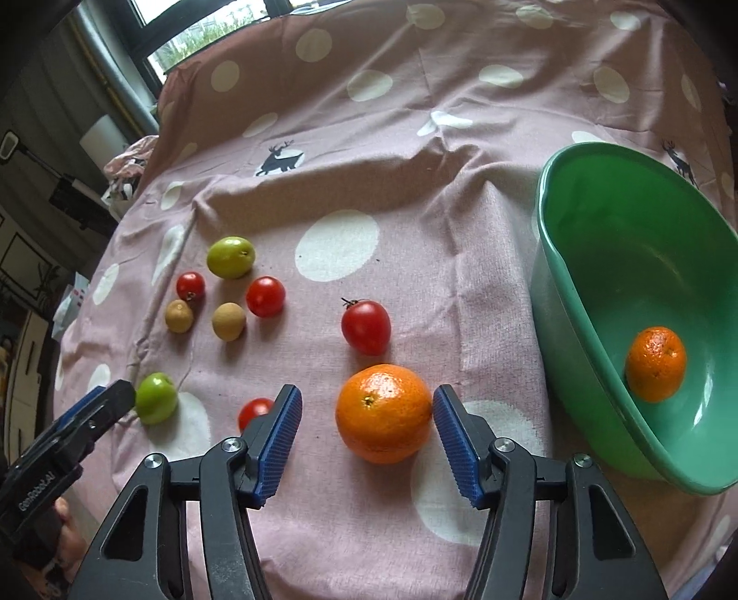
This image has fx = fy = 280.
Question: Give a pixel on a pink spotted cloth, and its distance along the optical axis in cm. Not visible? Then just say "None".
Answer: (415,153), 19.5 cm

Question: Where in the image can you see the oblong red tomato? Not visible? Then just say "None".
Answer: (366,327)

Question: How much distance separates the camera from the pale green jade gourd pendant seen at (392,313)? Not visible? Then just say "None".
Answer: None

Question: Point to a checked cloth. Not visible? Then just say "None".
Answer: None

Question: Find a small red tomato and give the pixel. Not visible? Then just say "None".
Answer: (190,286)

